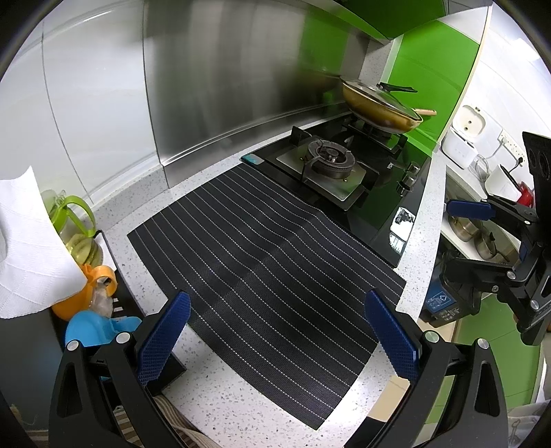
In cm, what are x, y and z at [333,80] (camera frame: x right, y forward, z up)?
(19.9, 59.3, 54.7)

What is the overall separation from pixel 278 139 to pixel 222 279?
424mm

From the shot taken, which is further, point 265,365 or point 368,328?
point 368,328

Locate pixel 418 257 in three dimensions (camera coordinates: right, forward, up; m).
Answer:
(0.304, 0.382, -0.052)

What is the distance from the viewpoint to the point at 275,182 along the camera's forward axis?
44.6 cm

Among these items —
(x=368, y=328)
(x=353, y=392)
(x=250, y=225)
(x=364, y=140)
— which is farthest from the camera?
(x=364, y=140)

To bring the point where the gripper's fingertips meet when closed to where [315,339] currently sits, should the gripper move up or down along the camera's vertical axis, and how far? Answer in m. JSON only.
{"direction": "down", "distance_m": 0.114}

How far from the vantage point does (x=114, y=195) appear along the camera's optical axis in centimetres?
29.4

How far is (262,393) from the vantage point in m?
0.214

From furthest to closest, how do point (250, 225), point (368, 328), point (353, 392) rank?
point (250, 225) > point (368, 328) > point (353, 392)

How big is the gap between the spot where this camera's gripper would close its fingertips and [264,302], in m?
0.175

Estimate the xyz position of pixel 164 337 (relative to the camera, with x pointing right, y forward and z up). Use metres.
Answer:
(-0.048, 0.073, -0.044)

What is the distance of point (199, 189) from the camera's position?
40.7 cm

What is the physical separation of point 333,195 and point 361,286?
0.652 feet

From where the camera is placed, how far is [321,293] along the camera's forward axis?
31.1 cm

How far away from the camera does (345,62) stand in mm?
565

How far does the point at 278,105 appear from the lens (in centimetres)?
50.3

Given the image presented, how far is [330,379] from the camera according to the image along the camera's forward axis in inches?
9.21

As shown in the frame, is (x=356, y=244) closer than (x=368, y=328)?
No

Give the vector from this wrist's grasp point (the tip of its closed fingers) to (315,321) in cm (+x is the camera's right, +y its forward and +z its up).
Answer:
(5.6, 15.4, -9.2)

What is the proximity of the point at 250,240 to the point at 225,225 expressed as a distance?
0.053 meters

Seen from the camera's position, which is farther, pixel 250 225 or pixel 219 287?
pixel 250 225

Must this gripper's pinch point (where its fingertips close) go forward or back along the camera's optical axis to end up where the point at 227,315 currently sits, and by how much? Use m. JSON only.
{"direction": "forward", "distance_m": 0.141}

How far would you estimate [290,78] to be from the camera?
45.7 centimetres

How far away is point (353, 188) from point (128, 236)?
18.76 inches

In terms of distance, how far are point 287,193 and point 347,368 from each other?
1.111 feet

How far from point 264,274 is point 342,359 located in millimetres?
174
